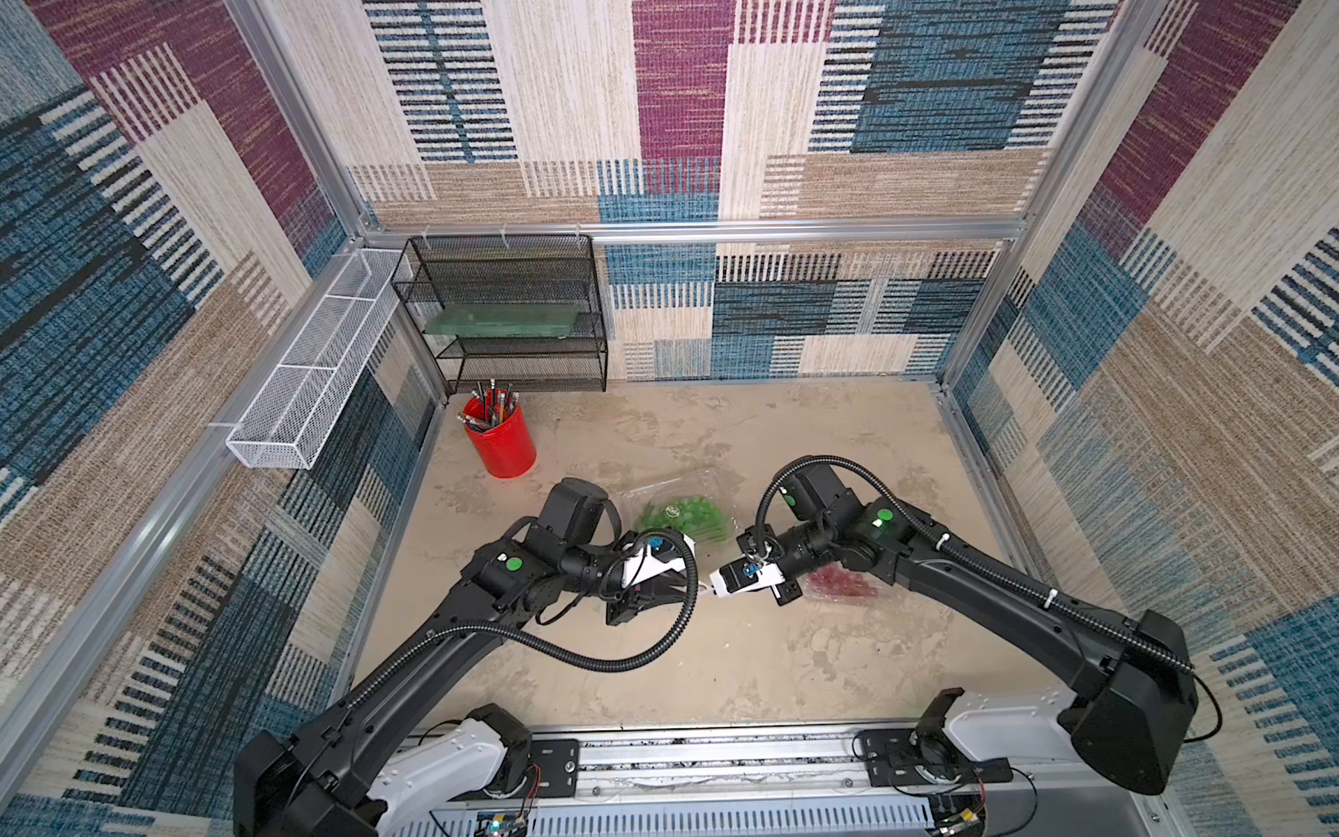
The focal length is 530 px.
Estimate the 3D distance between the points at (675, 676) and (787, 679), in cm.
17.5
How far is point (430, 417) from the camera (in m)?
1.24
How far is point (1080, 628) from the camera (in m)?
0.44
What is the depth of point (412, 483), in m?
1.13
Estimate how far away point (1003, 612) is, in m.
0.47
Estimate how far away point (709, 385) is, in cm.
126.8
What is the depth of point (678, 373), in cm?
126.1
